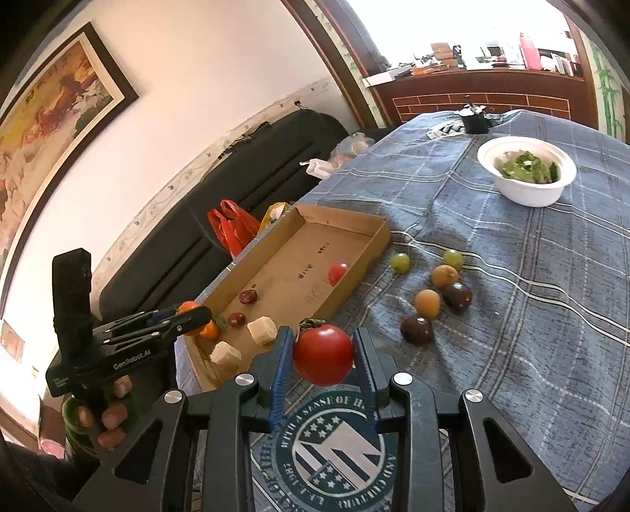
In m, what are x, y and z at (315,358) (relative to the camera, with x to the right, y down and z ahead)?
(-0.003, 0.043, 0.115)

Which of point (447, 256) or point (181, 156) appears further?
point (181, 156)

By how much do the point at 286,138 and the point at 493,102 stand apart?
110.7 cm

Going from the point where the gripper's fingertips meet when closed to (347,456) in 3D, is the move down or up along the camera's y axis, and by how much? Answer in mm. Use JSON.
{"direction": "down", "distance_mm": 121}

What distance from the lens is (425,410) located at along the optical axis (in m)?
0.061

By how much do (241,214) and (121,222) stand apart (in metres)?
0.803

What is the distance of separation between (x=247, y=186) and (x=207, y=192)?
218 mm

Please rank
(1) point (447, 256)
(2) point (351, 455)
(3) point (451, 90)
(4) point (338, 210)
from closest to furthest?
1. (2) point (351, 455)
2. (1) point (447, 256)
3. (4) point (338, 210)
4. (3) point (451, 90)

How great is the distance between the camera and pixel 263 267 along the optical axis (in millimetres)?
419

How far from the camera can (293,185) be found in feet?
4.057

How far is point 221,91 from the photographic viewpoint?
1.110 metres

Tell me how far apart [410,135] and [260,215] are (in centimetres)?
88.9

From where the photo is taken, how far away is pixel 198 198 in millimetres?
1119

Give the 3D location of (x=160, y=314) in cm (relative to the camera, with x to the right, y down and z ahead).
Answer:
(-16.8, 4.5, 21.2)

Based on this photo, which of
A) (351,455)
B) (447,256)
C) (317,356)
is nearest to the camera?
(317,356)

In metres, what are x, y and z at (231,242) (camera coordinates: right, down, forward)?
(-0.414, -0.135, 1.067)

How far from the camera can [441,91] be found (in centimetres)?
80.5

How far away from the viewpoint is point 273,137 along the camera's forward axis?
1.211 metres

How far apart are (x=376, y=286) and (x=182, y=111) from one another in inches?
59.86

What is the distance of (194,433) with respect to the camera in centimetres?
6.3

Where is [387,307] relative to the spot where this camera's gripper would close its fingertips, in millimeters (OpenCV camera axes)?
(67, 1, 115)

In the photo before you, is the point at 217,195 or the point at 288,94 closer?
the point at 217,195

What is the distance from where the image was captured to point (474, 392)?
65 millimetres

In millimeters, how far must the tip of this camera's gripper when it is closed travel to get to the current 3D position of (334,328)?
10

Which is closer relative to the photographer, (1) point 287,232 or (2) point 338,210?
(2) point 338,210

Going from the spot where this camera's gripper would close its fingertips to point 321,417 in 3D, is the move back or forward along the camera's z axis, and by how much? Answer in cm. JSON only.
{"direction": "forward", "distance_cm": 6.6}

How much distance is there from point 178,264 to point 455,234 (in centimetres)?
124.1
